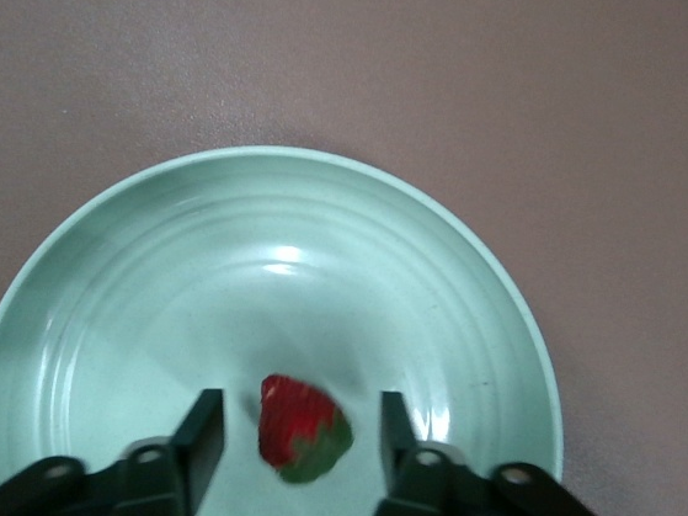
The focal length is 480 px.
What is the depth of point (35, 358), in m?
0.168
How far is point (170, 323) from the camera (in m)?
0.176
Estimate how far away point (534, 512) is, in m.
0.095
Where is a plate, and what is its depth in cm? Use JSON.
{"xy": [224, 269], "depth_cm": 17.6}
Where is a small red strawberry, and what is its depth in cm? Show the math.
Position in the image: (304, 429)
Opposite edges: (261, 390), (332, 466)
Apparent span = √((332 - 261)² + (466 - 390)²) = 104 px
Real span ≈ 3.5 cm
Depth = focal length · real span / apparent span = 480 · 3.5 / 104 = 16.2 cm
